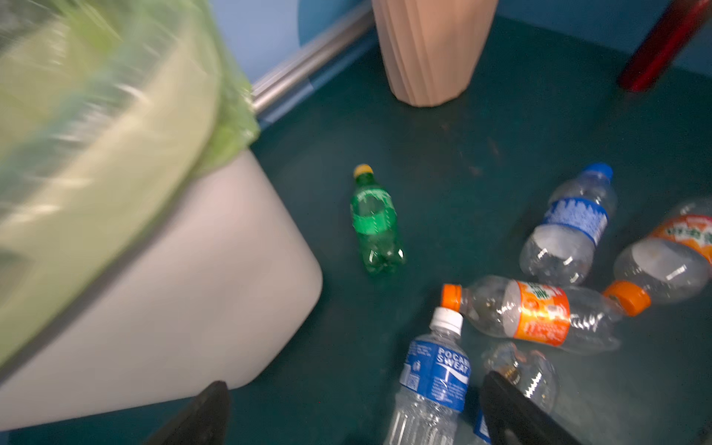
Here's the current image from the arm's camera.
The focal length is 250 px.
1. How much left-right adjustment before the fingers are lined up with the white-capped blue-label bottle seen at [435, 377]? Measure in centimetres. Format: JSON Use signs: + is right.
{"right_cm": 8.3}
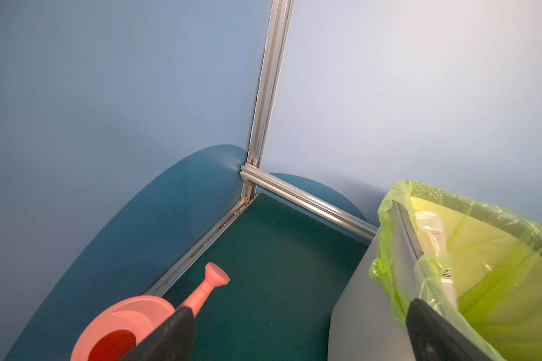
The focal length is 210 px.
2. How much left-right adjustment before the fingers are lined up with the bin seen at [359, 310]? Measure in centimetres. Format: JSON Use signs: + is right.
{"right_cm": 8.9}
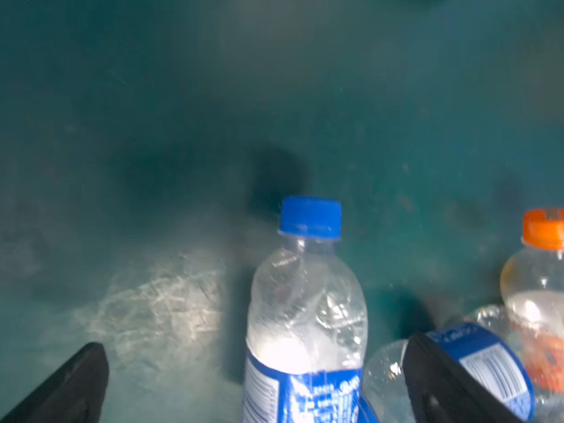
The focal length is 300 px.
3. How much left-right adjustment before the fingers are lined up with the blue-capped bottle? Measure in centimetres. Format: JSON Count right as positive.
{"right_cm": 2.6}
